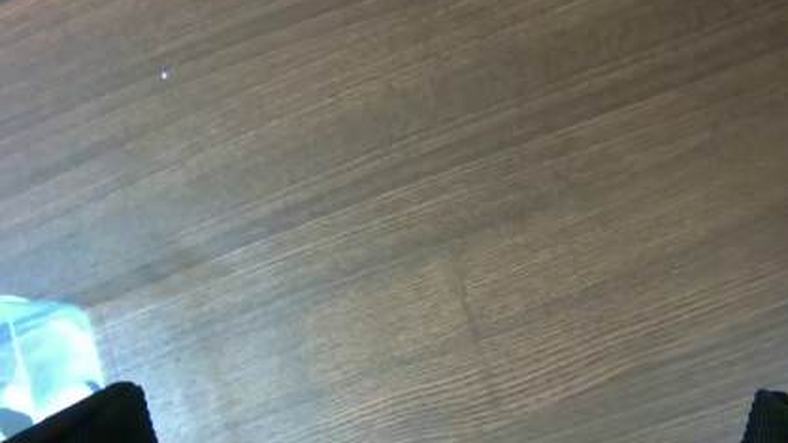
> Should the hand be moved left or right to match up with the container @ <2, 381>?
left
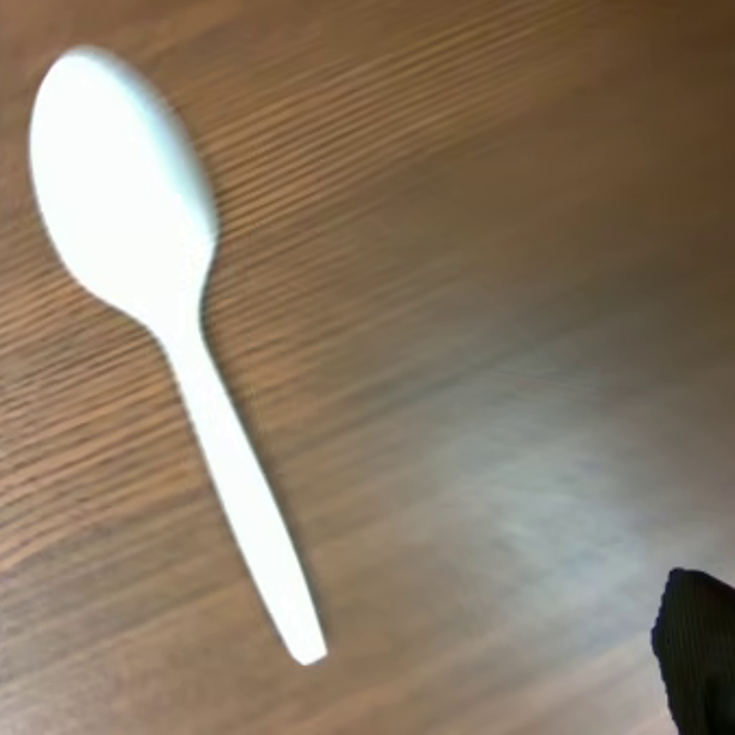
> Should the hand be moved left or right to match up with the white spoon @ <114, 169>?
left
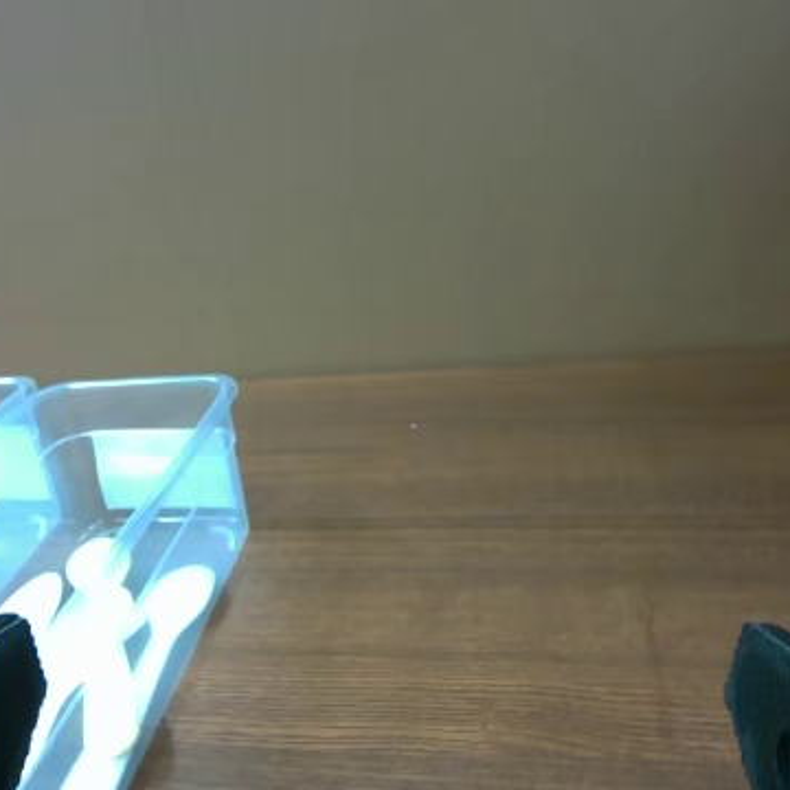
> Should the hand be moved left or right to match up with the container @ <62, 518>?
left
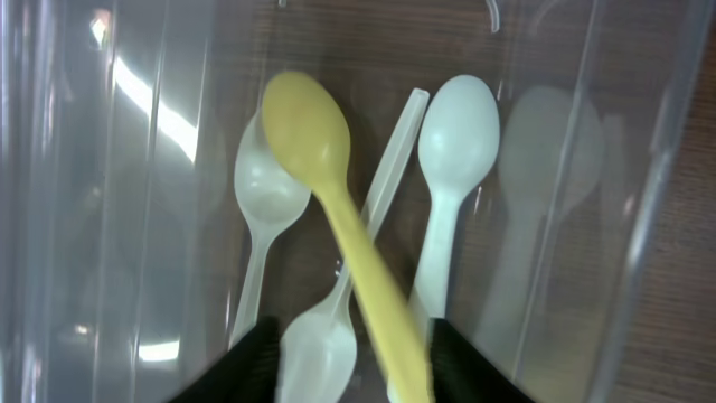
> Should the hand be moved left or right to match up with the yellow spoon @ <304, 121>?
left
